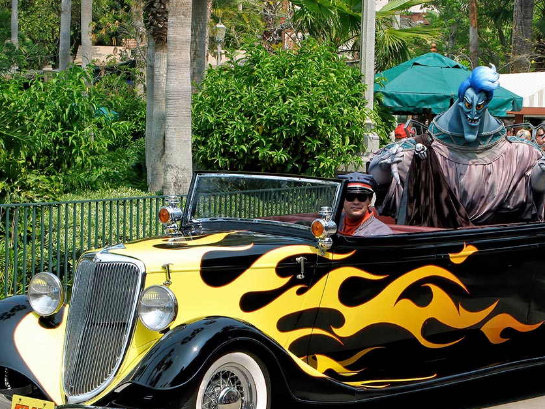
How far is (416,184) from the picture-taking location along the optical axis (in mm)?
8304

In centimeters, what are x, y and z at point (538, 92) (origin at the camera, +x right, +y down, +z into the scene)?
(700, -293, 2744)

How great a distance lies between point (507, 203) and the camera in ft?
27.9

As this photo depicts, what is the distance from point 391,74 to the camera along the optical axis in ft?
67.8

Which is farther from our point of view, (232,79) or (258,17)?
(258,17)

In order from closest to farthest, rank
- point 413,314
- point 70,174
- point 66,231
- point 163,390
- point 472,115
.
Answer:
point 163,390 < point 413,314 < point 472,115 < point 66,231 < point 70,174

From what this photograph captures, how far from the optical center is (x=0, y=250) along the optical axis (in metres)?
10.5

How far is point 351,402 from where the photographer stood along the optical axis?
6458 mm

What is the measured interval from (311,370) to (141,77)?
2627cm

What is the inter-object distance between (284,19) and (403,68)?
734cm

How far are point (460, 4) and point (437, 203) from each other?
43.6 meters

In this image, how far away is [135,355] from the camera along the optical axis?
6.01 meters

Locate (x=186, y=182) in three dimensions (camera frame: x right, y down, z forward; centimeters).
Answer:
(-117, -30, 1446)

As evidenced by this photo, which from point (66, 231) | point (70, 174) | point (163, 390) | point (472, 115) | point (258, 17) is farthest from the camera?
point (258, 17)

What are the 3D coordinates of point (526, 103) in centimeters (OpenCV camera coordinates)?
(672, -268, 2765)

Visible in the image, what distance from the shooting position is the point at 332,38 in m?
20.1

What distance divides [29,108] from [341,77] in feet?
15.7

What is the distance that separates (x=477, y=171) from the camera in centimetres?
857

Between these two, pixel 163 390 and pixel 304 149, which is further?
pixel 304 149

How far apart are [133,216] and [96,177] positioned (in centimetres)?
331

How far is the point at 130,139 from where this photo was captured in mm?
19407

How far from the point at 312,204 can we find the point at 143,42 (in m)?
28.9

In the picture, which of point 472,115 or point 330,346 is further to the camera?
point 472,115
